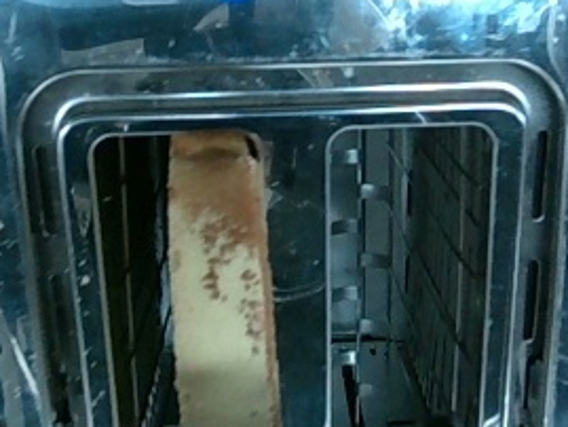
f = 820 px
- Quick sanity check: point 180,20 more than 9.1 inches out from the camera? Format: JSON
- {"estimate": false}
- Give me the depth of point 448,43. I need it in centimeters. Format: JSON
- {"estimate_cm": 16.8}
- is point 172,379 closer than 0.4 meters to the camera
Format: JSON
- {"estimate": true}
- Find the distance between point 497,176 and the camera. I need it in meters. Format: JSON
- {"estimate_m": 0.185}
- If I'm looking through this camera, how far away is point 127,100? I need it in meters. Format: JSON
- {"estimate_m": 0.170}
